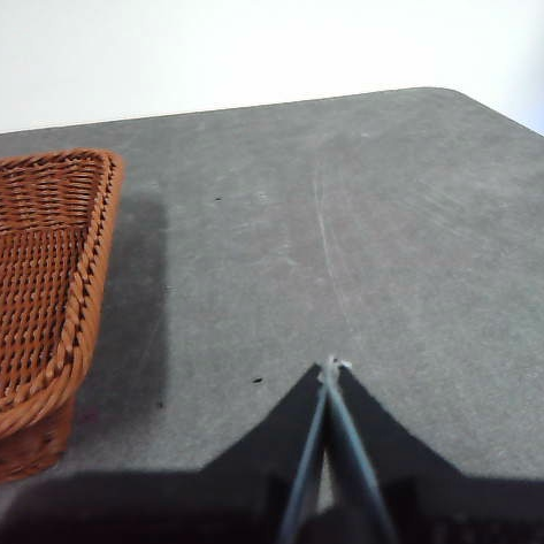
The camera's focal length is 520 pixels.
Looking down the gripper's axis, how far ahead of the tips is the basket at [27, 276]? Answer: ~222 millimetres
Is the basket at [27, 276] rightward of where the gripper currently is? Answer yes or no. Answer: No
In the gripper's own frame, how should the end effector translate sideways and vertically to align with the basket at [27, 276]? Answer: Left: 212 millimetres; down: 60 millimetres
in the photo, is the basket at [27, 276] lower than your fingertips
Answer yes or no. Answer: No
